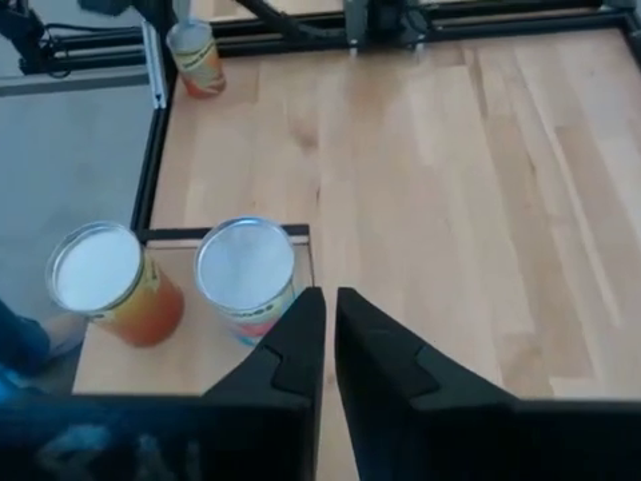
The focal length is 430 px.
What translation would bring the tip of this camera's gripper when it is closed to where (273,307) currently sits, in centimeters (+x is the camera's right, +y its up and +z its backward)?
(-3.3, -2.6, -17.8)

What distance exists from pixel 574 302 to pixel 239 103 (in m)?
0.534

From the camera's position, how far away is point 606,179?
1.959ft

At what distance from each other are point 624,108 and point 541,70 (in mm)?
125

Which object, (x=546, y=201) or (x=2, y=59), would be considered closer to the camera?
(x=546, y=201)

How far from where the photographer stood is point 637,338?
502 millimetres

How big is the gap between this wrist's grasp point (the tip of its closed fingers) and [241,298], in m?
0.177

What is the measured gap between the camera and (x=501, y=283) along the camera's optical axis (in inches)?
21.10

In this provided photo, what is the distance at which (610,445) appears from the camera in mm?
38

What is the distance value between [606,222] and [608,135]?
0.468 feet

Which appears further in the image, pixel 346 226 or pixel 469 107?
pixel 469 107

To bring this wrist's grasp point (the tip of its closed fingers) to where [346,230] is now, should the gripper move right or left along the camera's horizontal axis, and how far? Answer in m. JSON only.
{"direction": "right", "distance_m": 0.031}

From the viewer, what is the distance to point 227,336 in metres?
0.362

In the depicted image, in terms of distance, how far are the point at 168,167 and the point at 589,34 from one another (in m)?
0.691

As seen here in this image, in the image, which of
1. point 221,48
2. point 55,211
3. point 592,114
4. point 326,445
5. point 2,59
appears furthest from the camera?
point 2,59

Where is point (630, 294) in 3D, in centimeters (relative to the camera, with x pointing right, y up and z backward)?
(35.1, -6.1, -52.5)

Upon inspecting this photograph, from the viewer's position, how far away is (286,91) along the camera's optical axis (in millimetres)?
695

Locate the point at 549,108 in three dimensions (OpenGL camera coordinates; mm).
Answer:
(328, 190, -657)

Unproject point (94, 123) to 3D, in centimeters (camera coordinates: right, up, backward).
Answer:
(-96.7, 49.9, -178.6)

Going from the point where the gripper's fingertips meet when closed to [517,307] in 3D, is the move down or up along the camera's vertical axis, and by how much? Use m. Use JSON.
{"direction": "down", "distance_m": 0.059}

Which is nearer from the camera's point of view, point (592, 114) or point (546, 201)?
point (546, 201)

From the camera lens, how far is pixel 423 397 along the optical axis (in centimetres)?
6.2

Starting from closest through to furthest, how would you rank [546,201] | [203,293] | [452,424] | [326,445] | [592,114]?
[452,424] < [203,293] < [326,445] < [546,201] < [592,114]

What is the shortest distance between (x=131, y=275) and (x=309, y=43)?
0.578m

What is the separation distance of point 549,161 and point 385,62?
29.1 centimetres

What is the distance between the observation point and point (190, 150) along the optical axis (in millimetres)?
648

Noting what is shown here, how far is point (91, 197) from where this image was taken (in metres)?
1.606
